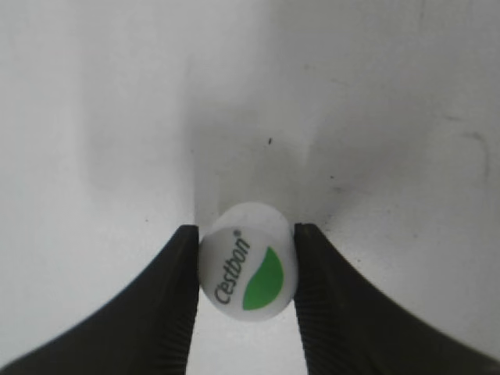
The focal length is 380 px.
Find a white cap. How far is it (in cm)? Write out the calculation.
Pixel: (248, 272)
Edges: (248, 202), (248, 321)
Size in pixels = 321 - 202 = 119 px
True size ≈ 3.5 cm
Distance = focal length · true size / size in pixels = 380 · 3.5 / 119 = 11.2 cm
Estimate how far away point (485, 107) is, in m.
0.108
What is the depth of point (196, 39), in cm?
11.1
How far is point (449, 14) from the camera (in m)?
0.101
